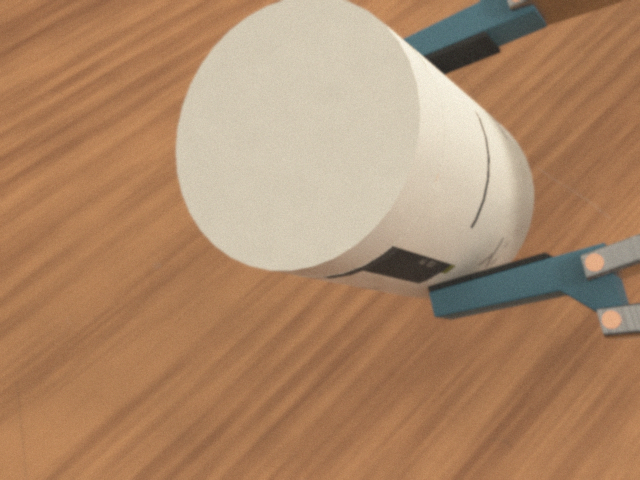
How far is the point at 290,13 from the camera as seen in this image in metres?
0.201

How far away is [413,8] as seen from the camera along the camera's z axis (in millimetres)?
574

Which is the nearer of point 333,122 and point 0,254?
point 333,122

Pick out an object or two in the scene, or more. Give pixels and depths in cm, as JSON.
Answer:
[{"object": "bottle", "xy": [346, 155], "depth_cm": 18.9}]

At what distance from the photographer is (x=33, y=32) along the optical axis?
0.553 meters

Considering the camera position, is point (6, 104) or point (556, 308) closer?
point (556, 308)

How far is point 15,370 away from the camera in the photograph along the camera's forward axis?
0.407 m

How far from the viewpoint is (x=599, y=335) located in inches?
16.69

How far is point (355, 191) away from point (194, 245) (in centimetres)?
27.6

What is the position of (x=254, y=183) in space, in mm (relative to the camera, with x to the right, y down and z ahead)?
(-15, -13, 200)

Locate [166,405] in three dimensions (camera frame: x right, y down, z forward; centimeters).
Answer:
(-7.1, 7.6, 39.8)

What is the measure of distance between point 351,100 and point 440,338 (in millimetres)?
250

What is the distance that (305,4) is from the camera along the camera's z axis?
0.655 feet

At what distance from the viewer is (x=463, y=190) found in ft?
0.691

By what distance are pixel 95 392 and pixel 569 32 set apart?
37.4 centimetres

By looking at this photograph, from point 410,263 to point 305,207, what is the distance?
3.7 centimetres

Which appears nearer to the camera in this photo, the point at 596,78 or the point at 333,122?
the point at 333,122

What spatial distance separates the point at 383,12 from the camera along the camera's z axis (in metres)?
0.571
